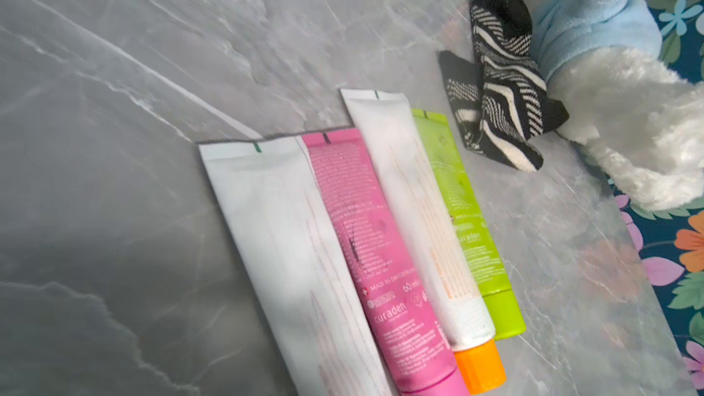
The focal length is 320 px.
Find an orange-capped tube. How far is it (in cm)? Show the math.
Location: (420, 221)
Edge pixels: (371, 90), (498, 386)
Span in pixels = sqrt((498 - 371)^2 + (386 - 90)^2) = 322 px
Actual span: about 17.2 cm
Distance from the camera = focal length * actual span / span in pixels = 320 * 17.2 / 322 = 17.1 cm
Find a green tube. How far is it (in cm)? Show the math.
Location: (459, 211)
Edge pixels: (429, 112), (512, 337)
Span in pixels = sqrt((512 - 429)^2 + (337 - 112)^2) = 240 px
Actual span: about 14.9 cm
Distance from the camera = focal length * actual span / span in pixels = 320 * 14.9 / 240 = 19.9 cm
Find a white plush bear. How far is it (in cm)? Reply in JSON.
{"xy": [624, 91], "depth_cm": 27.9}
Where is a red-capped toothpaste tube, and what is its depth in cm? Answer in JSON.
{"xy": [300, 266], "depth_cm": 13.0}
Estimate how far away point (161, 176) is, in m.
0.128
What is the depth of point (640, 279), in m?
0.384
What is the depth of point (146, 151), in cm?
12.8
